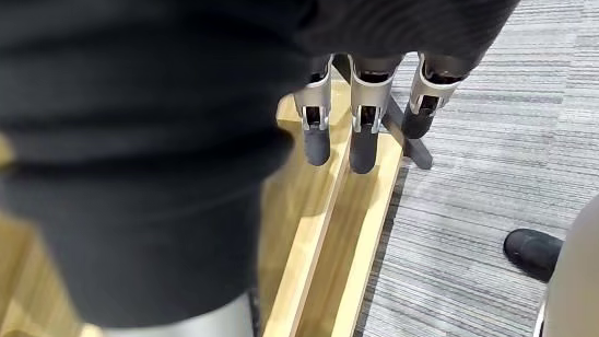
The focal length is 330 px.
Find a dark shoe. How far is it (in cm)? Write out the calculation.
Location: (533, 250)
Edge pixels: (524, 271), (537, 231)
Size in pixels = √((537 - 524)² + (271 - 231)²) = 42 px
Actual size ≈ 6.3 cm
Depth = focal length · actual size / size in pixels = 330 · 6.3 / 42 = 49.5 cm
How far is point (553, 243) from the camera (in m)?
0.47
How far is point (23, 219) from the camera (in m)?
0.04
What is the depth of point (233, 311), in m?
0.06
